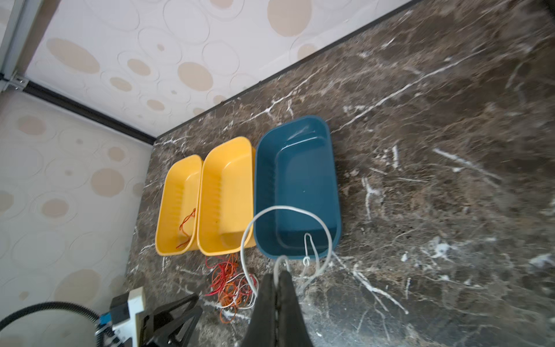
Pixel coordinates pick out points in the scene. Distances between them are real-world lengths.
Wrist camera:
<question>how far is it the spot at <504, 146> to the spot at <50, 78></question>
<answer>around 1090 millimetres</answer>
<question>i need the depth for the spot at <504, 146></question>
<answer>around 267 millimetres</answer>
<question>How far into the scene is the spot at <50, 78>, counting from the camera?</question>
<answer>around 596 millimetres</answer>
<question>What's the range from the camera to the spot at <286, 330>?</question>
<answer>around 61 millimetres</answer>
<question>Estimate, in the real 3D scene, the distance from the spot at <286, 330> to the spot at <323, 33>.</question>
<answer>around 585 millimetres</answer>
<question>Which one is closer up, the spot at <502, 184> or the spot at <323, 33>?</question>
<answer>the spot at <502, 184></answer>
